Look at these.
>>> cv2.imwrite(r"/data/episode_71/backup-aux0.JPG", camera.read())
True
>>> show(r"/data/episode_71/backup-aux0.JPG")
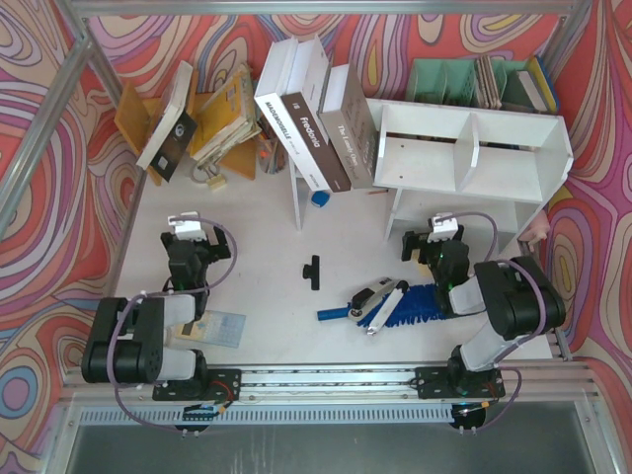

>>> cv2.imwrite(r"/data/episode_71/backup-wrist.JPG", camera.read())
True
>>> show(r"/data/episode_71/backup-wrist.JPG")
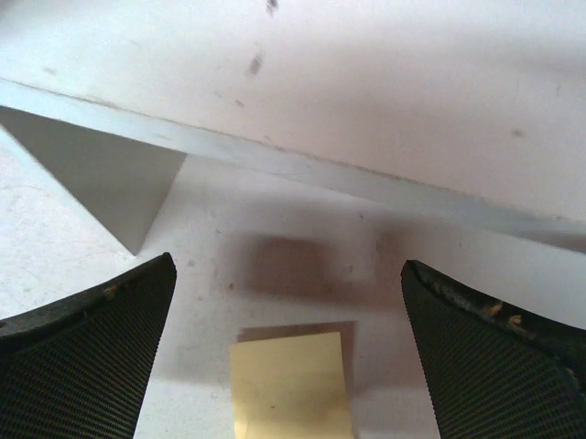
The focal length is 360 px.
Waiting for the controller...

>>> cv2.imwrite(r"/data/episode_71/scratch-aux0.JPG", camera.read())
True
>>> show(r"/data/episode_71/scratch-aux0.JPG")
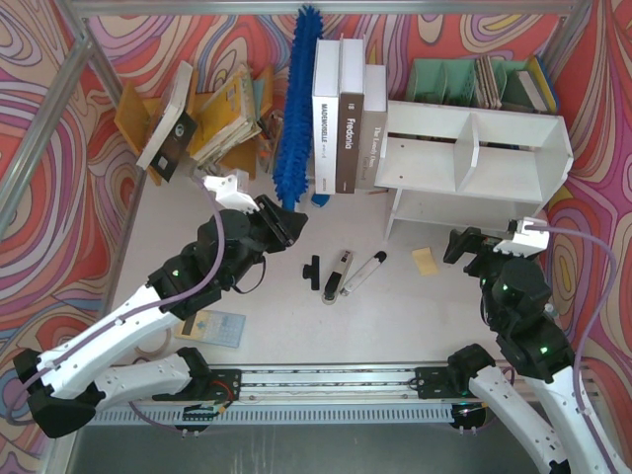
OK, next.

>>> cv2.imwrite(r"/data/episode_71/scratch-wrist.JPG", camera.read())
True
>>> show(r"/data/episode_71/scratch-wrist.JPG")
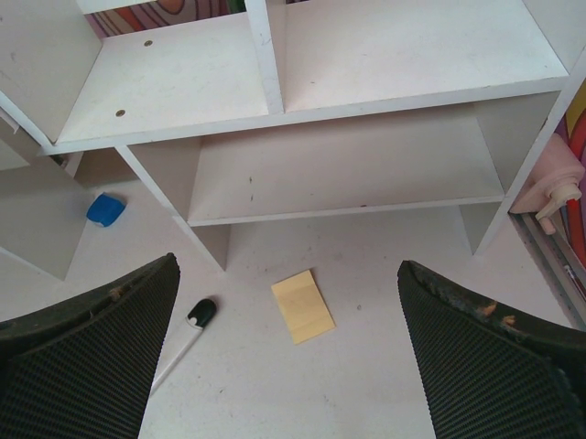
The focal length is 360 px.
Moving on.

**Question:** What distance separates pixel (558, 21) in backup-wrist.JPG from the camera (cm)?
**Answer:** Approximately 10.0 cm.

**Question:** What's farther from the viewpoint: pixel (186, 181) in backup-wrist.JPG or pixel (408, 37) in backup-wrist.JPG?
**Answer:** Pixel (186, 181) in backup-wrist.JPG sits farther back.

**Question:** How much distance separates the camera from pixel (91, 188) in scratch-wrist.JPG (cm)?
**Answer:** Close to 59.9 cm.

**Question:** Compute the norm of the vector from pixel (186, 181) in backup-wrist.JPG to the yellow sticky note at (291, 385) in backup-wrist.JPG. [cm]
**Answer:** 12.9 cm or so.

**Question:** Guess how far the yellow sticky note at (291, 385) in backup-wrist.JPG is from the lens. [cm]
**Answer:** The yellow sticky note at (291, 385) in backup-wrist.JPG sits about 16.3 cm away.

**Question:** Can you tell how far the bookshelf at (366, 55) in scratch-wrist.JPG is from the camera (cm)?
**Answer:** 27.0 cm or so.

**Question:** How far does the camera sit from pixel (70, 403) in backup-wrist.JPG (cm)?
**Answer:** Roughly 8.0 cm from the viewpoint.

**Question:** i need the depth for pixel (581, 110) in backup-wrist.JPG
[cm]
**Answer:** It's about 8.6 cm away.

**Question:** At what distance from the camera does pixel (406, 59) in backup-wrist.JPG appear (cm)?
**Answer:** 9.2 cm, roughly.

